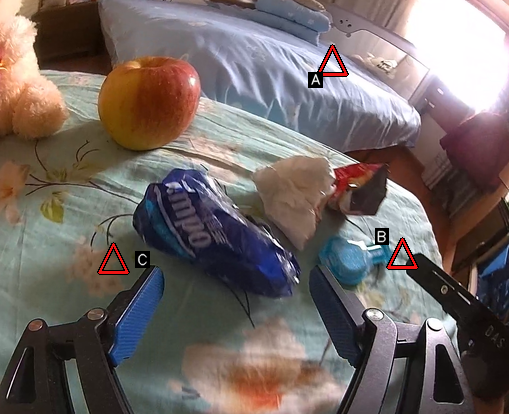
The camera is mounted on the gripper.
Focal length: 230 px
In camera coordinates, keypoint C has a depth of 0.127 meters.
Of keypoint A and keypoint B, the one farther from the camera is keypoint A.
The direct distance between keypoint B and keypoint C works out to 0.295 meters.
